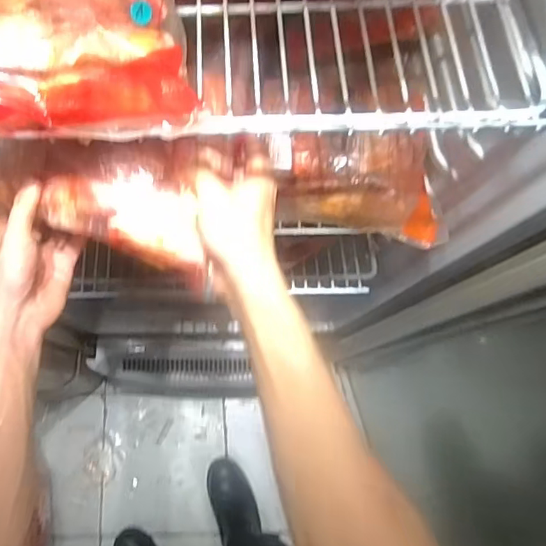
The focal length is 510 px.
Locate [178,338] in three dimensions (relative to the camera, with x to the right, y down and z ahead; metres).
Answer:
(-0.199, 0.125, 1.073)

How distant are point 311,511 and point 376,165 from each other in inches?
11.22

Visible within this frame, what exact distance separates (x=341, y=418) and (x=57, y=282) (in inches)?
8.95

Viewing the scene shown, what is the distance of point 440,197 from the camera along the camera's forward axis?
565 mm

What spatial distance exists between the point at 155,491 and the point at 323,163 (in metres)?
1.08

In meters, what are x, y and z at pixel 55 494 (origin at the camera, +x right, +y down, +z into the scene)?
(-0.527, 0.514, 1.272)

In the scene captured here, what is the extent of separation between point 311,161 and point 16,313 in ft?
0.93

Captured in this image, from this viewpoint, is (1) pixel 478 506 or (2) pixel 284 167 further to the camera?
(1) pixel 478 506

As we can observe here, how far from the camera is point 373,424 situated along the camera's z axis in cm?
160.8

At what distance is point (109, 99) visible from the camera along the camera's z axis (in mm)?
280

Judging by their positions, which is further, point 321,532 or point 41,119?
point 321,532

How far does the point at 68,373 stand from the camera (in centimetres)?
103.6

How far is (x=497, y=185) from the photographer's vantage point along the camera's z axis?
0.46 m

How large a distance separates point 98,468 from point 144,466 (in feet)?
0.36

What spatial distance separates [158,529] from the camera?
50.60 inches

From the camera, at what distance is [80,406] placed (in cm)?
132.6

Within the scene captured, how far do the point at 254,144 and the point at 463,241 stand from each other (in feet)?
0.83

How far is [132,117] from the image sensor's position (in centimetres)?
28.9

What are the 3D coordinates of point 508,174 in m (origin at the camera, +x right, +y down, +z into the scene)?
(0.185, -0.085, 0.448)

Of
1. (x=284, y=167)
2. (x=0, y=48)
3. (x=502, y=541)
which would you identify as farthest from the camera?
(x=502, y=541)

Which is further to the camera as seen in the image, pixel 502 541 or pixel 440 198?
pixel 502 541

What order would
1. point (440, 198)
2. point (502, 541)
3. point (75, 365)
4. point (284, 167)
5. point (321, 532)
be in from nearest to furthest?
point (321, 532), point (284, 167), point (440, 198), point (75, 365), point (502, 541)

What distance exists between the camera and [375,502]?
0.35 m
